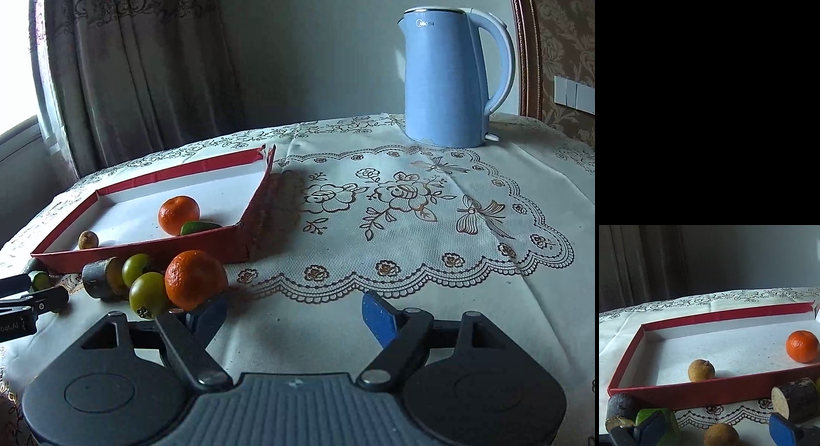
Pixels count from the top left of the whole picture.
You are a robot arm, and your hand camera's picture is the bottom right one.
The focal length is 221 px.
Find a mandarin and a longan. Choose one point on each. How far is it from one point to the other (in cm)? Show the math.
Mandarin: pixel (802, 346), depth ≈ 25.5 cm
Longan: pixel (701, 371), depth ≈ 23.4 cm
Offset in the image plane ≈ 12.4 cm
Depth offset = 25.5 − 23.4 = 2.1 cm
Straight-line distance = √(offset in the image plane² + depth offset²) = √(12.4² + 2.1²) = 12.6 cm
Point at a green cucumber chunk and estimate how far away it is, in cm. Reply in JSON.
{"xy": [673, 425], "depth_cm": 17.3}
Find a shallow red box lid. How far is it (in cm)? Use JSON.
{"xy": [694, 392], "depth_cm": 20.4}
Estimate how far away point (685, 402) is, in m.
0.210
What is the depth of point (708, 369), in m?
0.236
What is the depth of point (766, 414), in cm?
20.3
